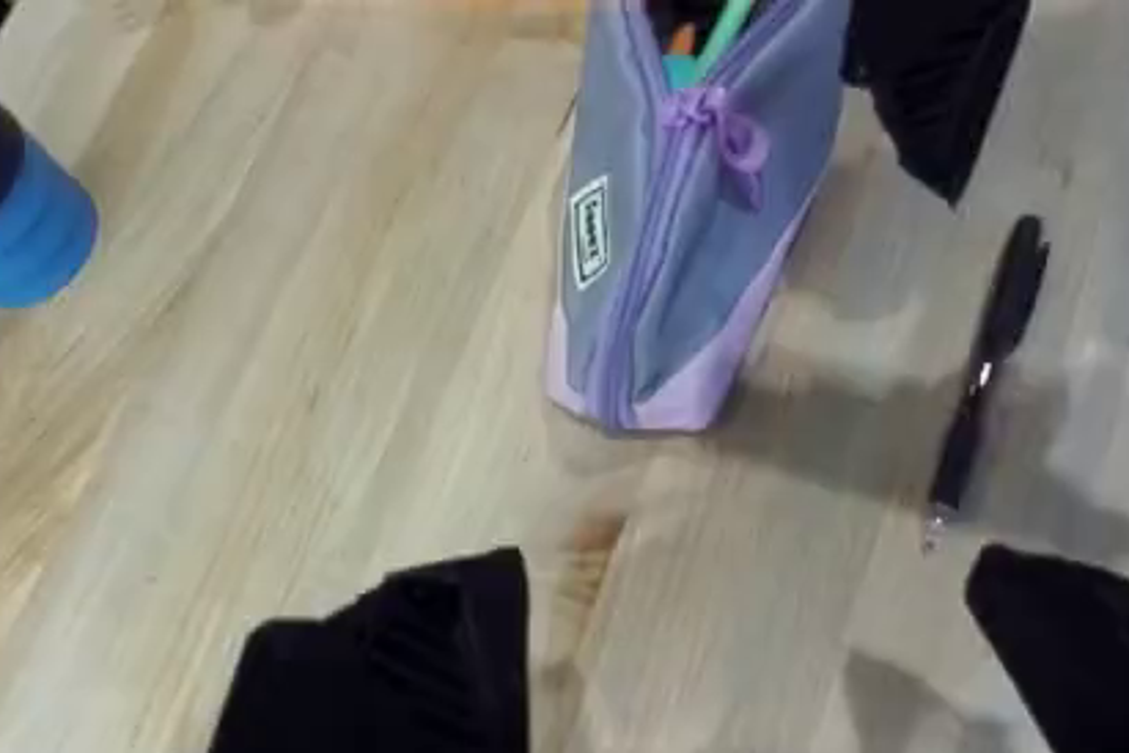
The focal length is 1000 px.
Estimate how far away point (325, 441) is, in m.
0.427
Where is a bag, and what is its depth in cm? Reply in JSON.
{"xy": [704, 155], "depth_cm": 33.5}
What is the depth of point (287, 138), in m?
0.479
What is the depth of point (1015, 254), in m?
0.397
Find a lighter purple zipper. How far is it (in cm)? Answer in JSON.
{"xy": [613, 366], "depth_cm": 36.2}
